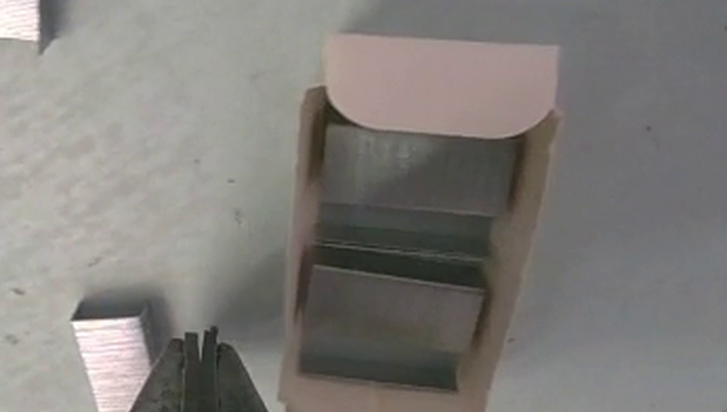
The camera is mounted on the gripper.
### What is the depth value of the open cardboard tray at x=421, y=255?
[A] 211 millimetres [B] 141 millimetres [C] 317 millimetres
B

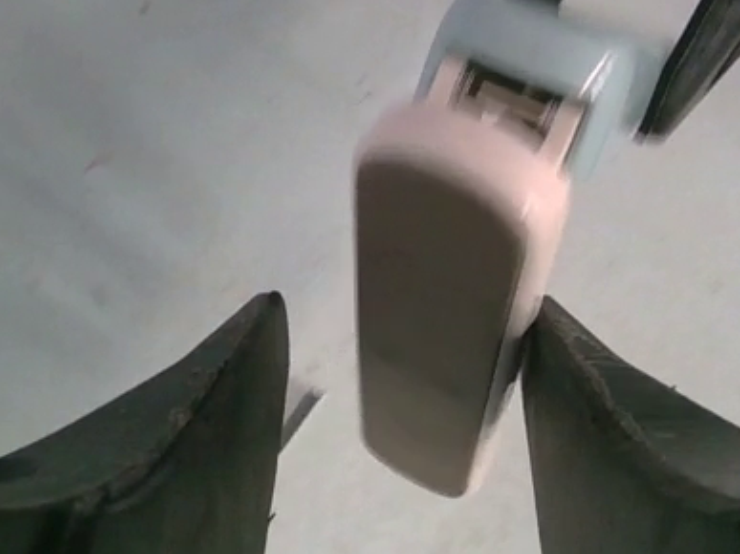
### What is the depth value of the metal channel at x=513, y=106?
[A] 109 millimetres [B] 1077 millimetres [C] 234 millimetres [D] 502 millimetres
A

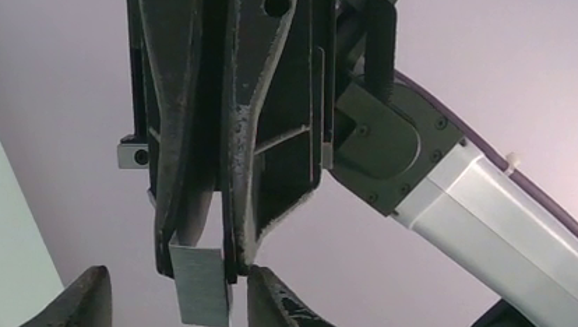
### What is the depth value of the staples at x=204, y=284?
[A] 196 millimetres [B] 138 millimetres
B

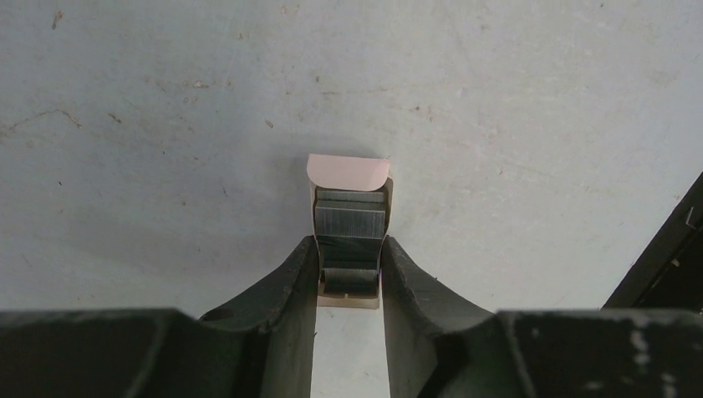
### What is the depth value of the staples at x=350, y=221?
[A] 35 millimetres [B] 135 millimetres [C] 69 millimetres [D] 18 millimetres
B

